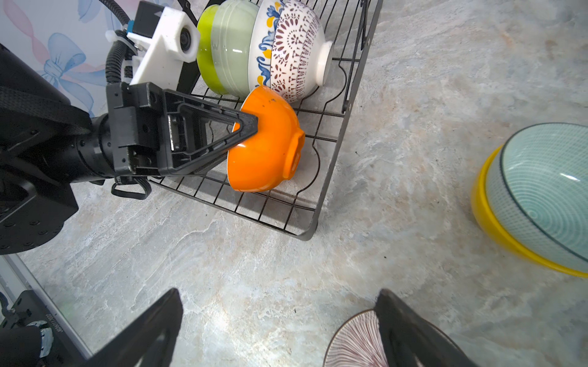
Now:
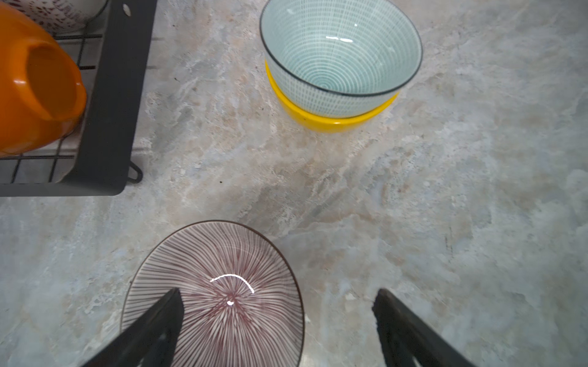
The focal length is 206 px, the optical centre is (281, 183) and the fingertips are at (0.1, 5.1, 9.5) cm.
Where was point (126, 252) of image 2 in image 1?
[295, 284]
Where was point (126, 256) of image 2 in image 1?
[295, 287]
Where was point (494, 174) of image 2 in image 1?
out of view
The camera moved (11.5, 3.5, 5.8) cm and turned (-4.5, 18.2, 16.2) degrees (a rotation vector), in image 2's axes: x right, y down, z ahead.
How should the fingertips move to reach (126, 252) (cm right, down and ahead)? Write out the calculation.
In image 1: (295, 284)
Lens distortion: small
Corrected for the turn = (295, 284) rotated by (4.5, -18.2, -16.2) degrees = (255, 267)
Shift in x = 255 - 126 = 129 px
Pixels from centre = 255 - 281 = -26 px
Depth = (focal length * move right - pixels from centre * move ahead) / shift = (206 * 11.5 - (-26) * 5.8) / 129 = (2369 - (-150.8)) / 129 = 2519.8 / 129 = 19.5 cm
Right of the camera ~ -14.6 cm
Down from the camera ~ 6.1 cm
Offset = (right, down, depth) - fingertips = (-14.6, 6.1, 19.5) - (0.1, 5.1, 9.5) = (-14.7, 1.0, 10.0) cm
If I closed now, would that point be between the fingertips? no
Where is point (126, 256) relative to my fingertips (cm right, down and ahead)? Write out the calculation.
In image 1: (295, 287)
Lens distortion: small
Corrected for the turn = (295, 287) rotated by (4.5, -18.2, -16.2) degrees = (256, 270)
Shift in x = 256 - 126 = 130 px
Pixels from centre = 256 - 281 = -25 px
Depth = (focal length * move right - pixels from centre * move ahead) / shift = (206 * 11.5 - (-25) * 5.8) / 130 = (2369 - (-145)) / 130 = 2514 / 130 = 19.3 cm
Right of the camera ~ -14.4 cm
Down from the camera ~ 6.4 cm
Offset = (right, down, depth) - fingertips = (-14.4, 6.4, 19.3) - (0.1, 5.1, 9.5) = (-14.5, 1.3, 9.8) cm
If I closed now, would that point be between the fingertips? no
